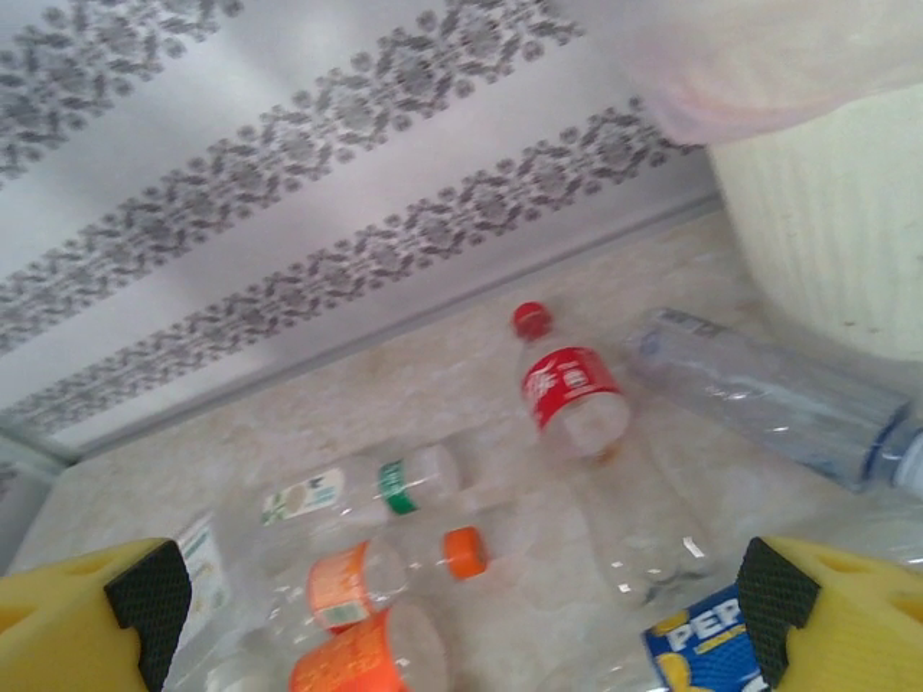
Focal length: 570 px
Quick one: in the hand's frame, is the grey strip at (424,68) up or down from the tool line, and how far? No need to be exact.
Up: 8 cm.

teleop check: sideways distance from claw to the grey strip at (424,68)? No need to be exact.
Left: 3 cm.

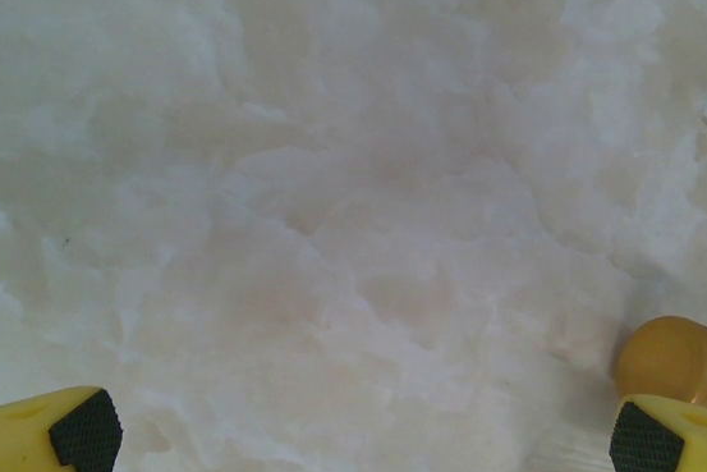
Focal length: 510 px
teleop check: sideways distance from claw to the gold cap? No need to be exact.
Right: 10 cm.

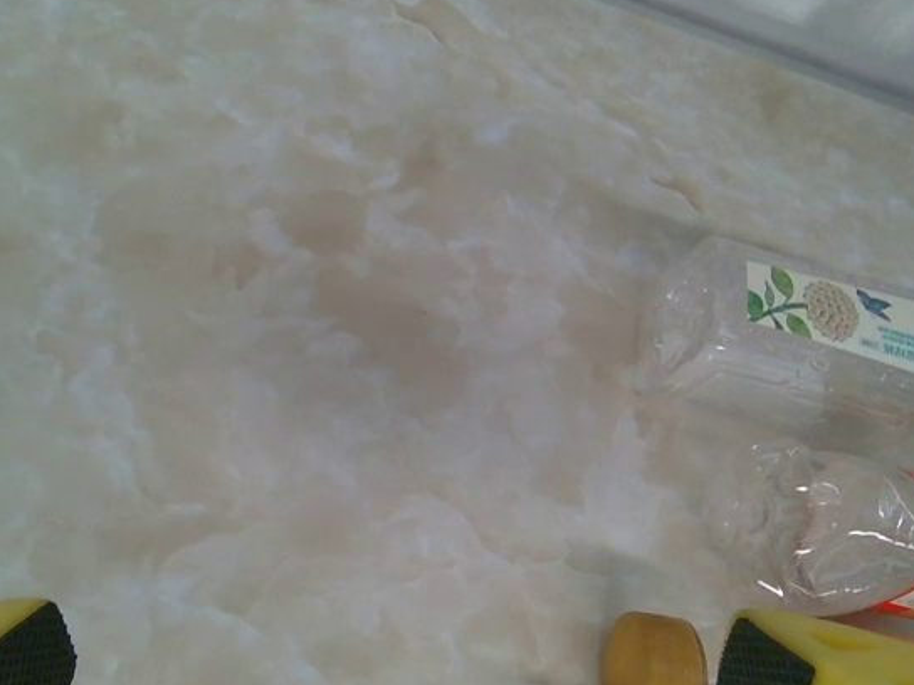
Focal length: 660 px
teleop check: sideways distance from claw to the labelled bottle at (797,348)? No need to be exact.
Right: 14 cm.

